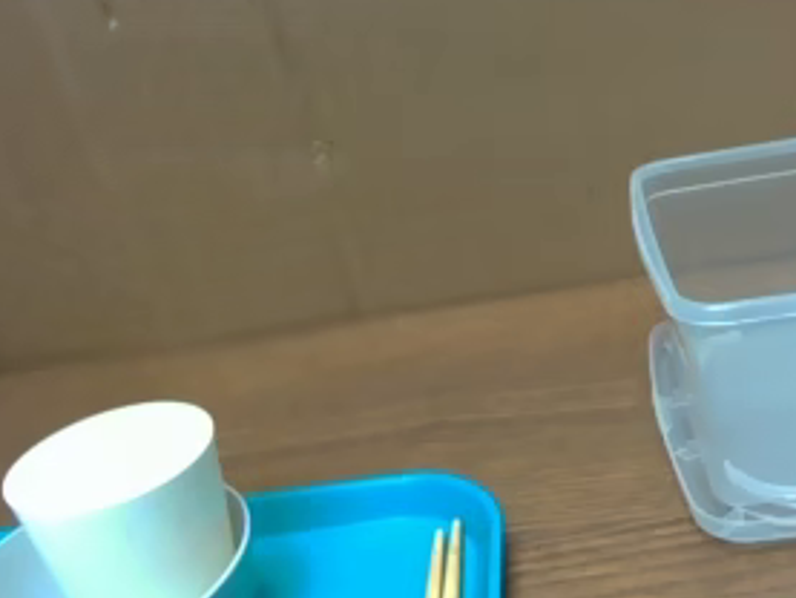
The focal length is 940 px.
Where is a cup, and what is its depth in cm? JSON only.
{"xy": [113, 490], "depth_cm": 34.1}
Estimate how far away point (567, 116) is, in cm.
58.3
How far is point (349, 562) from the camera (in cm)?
40.9
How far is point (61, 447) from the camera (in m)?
0.363
